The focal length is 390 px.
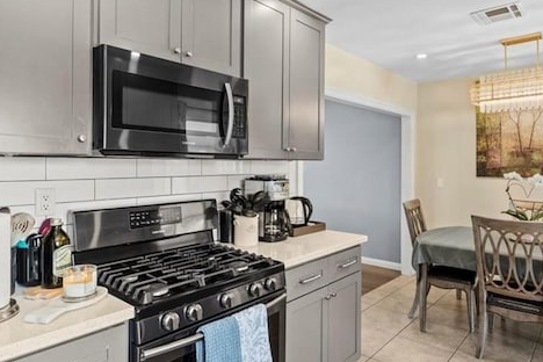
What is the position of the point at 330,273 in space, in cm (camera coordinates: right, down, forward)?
(35, 54, 229)

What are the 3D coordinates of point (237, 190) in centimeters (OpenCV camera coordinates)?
(-22, 6, 260)

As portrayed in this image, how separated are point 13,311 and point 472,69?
4.59 m

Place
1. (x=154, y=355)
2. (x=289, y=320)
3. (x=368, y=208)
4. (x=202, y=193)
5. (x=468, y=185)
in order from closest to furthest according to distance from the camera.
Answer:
(x=154, y=355) → (x=289, y=320) → (x=202, y=193) → (x=468, y=185) → (x=368, y=208)

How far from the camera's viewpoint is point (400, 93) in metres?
4.74

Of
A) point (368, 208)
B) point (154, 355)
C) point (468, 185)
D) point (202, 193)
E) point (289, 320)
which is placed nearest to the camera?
point (154, 355)

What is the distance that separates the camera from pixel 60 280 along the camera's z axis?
161 centimetres

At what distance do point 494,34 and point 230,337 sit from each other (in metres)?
3.20

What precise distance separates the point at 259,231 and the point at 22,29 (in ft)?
5.10

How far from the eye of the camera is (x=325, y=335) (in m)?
2.25

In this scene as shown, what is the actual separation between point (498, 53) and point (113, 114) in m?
3.65

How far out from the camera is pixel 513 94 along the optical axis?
3172 mm

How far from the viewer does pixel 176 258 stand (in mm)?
1976

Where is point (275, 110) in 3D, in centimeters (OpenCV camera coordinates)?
(3, -43, 244)

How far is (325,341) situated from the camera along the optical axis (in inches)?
88.9

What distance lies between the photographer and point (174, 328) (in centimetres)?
147

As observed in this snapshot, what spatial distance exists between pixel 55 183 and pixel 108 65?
61 cm

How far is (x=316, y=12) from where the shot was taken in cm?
267

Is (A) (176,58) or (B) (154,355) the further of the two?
(A) (176,58)

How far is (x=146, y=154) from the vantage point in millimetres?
1775

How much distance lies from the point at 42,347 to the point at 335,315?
160 centimetres

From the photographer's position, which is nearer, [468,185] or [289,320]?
[289,320]

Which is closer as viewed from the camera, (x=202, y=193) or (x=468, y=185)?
(x=202, y=193)
